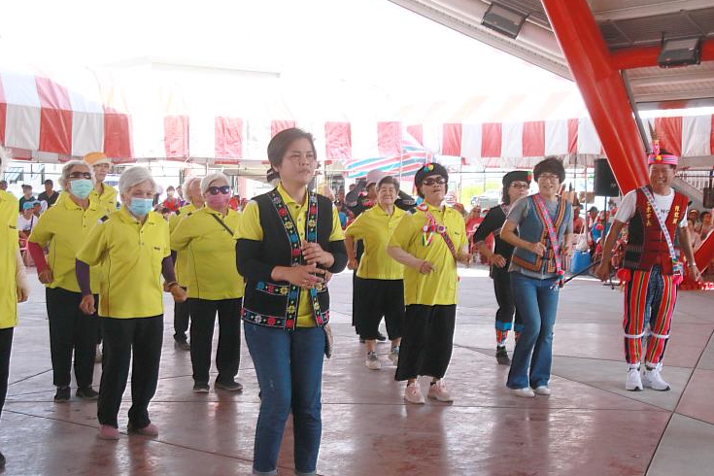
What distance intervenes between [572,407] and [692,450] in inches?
45.4

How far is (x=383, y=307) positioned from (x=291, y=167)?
3.94 meters

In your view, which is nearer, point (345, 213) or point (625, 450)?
point (625, 450)

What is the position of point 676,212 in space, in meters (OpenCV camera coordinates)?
(2.52, -0.20, 6.40)

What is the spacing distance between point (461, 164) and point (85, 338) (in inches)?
737

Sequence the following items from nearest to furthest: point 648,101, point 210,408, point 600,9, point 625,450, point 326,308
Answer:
point 326,308, point 625,450, point 210,408, point 600,9, point 648,101

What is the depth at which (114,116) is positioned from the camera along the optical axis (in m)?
16.0

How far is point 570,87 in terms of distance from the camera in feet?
71.4

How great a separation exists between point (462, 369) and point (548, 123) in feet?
43.6

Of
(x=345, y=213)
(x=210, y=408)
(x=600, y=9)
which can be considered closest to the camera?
(x=210, y=408)

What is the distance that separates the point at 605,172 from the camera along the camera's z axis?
1499 cm

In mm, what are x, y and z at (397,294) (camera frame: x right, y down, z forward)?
(383, 534, 7645)

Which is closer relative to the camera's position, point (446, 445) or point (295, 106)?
point (446, 445)

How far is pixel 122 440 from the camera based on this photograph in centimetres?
506

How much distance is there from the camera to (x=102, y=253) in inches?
202

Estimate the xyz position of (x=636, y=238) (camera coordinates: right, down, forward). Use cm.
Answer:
(222, 0, 644)

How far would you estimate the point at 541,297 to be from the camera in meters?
6.25

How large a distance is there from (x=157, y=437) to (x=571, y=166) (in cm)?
1947

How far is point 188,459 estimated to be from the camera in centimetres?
468

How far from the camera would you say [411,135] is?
22.5 meters

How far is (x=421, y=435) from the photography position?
5200mm

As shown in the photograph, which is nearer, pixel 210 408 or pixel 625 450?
pixel 625 450

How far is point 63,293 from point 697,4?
9146mm
